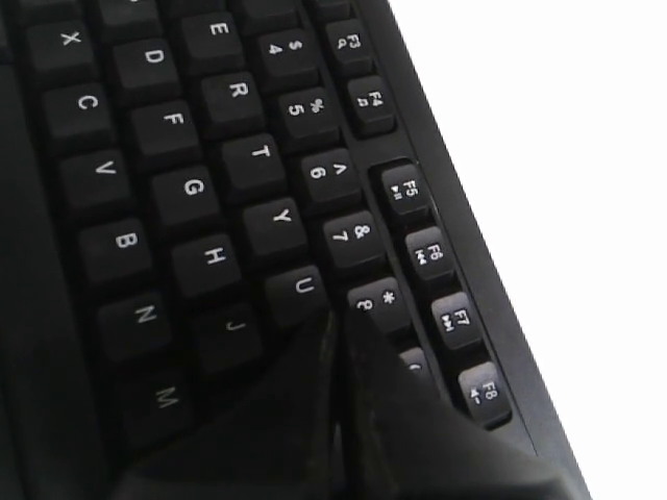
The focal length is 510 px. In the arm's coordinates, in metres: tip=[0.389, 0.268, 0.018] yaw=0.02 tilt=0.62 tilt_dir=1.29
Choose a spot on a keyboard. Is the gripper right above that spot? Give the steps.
Keyboard: pixel (225, 169)
Where the gripper would land: (332, 370)
Error right in the image ≈ -0.029 m
Error up in the image ≈ 0.051 m
Image right, in the arm's axes = (cos(yaw), sin(yaw)) = (cos(0.02), sin(0.02)) = (1.000, 0.020)
Image up, in the arm's axes = (-sin(yaw), cos(yaw)) = (-0.020, 1.000)
Move = error right · image right + error up · image up = -0.029 · (1.000, 0.020) + 0.051 · (-0.020, 1.000) = (-0.030, 0.050) m
New position = tip + move = (0.389, 0.268) + (-0.030, 0.050) = (0.359, 0.318) m
Length of the move = √((-0.030)² + 0.050²) = 0.058 m
Lined up (within 0.02 m)? 0.058 ≥ 0.02, so no
